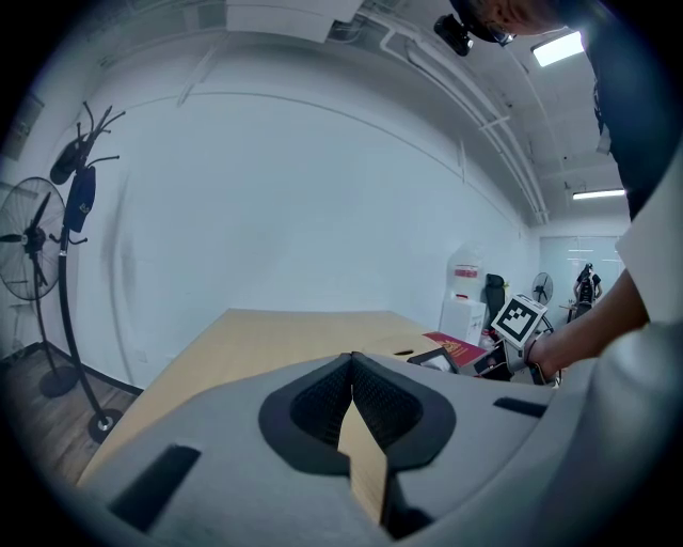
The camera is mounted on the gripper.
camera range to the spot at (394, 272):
107.0 centimeters
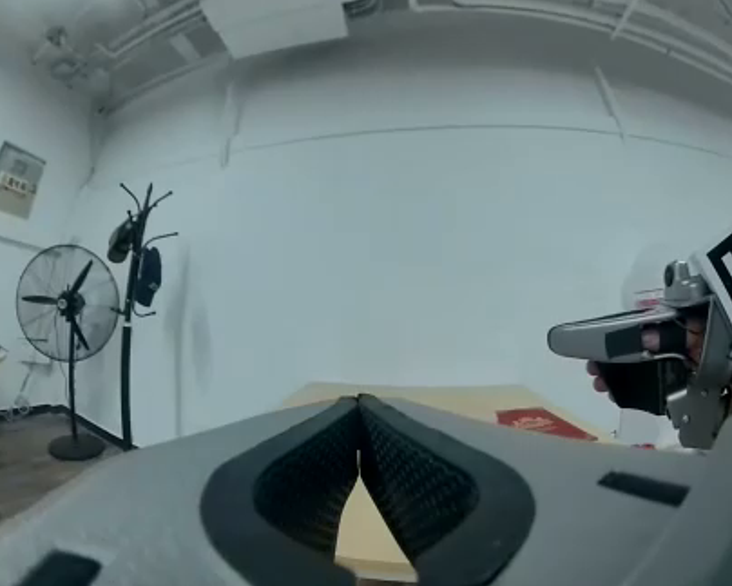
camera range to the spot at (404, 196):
132.5 centimeters
